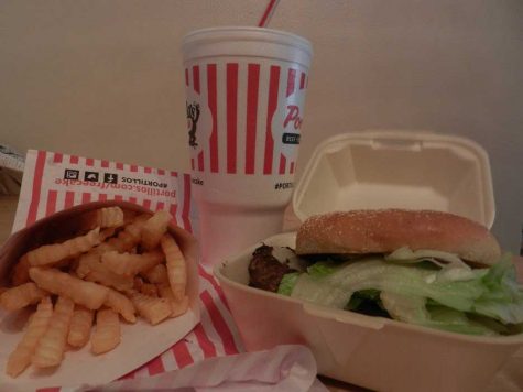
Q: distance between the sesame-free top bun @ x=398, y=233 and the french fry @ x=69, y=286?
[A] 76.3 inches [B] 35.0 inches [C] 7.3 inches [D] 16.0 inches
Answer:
C
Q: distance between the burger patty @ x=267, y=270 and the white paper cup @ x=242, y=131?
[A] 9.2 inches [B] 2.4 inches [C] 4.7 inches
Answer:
C
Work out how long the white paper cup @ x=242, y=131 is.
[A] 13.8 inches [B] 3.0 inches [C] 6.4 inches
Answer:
C
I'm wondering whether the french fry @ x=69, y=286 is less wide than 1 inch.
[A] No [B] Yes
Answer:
B
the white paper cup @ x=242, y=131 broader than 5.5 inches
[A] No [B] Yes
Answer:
A
